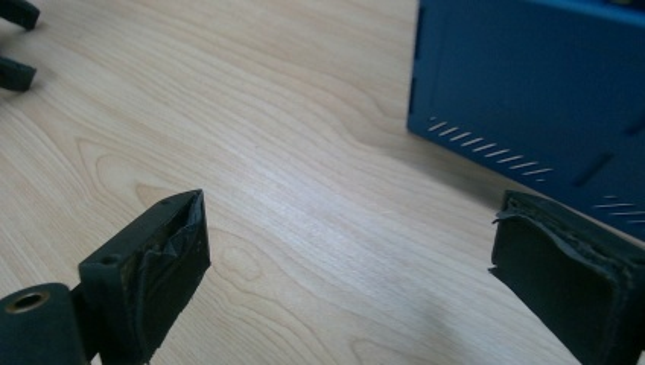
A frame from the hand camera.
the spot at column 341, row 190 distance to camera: 7in
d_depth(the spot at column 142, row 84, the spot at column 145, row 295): 7in
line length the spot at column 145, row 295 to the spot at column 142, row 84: 9in
